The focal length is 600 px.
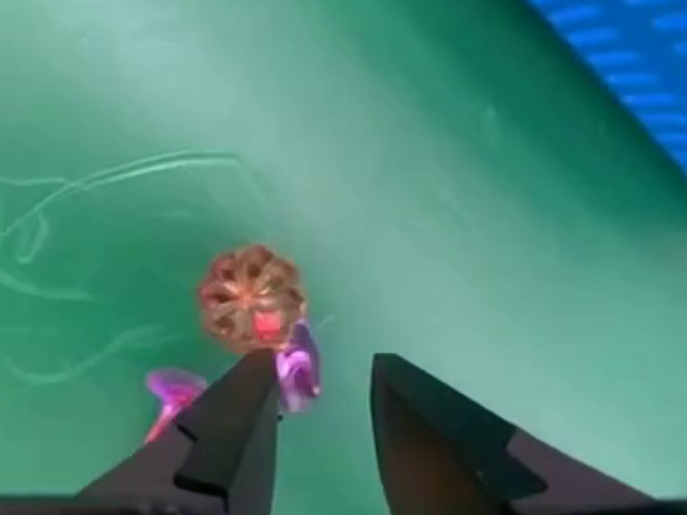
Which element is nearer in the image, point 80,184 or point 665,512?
point 665,512

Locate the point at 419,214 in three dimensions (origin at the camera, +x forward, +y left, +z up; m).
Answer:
(0.149, -0.018, 0.010)

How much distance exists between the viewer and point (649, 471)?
0.18 meters

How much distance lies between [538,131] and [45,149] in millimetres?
118

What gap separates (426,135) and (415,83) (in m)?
0.01

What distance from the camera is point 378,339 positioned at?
14.9cm

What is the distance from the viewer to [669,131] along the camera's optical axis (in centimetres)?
15.3

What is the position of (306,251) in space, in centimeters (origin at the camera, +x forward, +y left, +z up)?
(14.0, 0.9, 0.1)

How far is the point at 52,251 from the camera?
0.397 ft

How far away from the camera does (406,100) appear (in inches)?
5.67

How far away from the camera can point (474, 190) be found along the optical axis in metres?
0.15

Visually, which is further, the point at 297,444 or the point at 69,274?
the point at 297,444

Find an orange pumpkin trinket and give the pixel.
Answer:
(251, 295)

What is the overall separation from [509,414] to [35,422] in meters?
0.12

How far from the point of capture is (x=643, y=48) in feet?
0.44

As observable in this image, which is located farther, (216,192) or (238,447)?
(216,192)

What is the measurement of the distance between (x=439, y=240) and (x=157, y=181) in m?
0.07

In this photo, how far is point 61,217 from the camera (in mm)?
121
